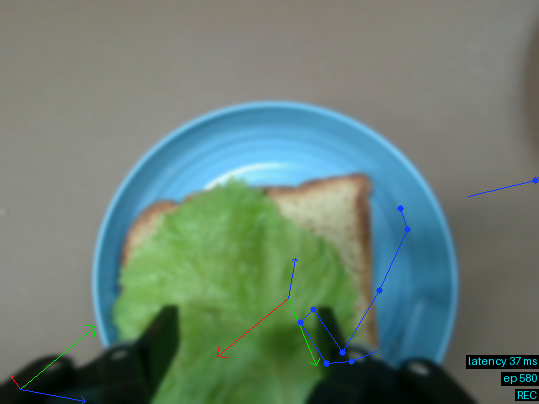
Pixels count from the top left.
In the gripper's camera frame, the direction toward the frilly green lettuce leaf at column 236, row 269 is up.
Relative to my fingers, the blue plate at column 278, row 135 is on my right.
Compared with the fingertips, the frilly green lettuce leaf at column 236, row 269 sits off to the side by 7 mm left.
